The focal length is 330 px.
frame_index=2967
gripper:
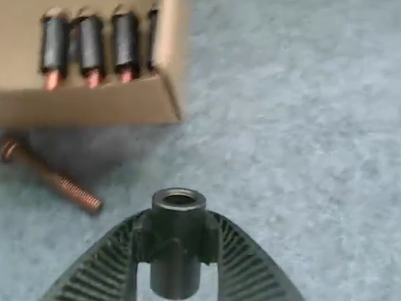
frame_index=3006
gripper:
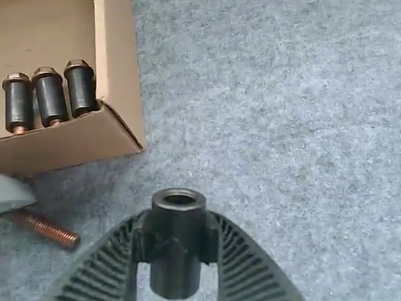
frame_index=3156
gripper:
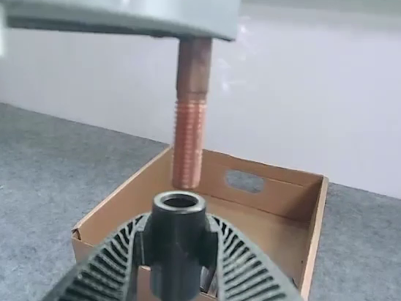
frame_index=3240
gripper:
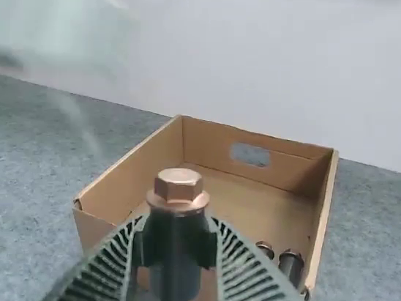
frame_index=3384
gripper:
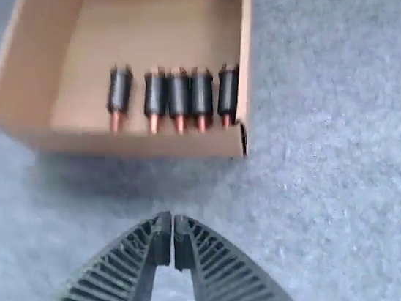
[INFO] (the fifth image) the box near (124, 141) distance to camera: 9.5 in
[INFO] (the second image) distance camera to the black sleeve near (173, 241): 4.3 in
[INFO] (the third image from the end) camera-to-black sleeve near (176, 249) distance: 4.3 in
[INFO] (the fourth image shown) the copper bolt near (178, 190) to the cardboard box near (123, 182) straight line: 8.3 in
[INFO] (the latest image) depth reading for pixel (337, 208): 9.1 in
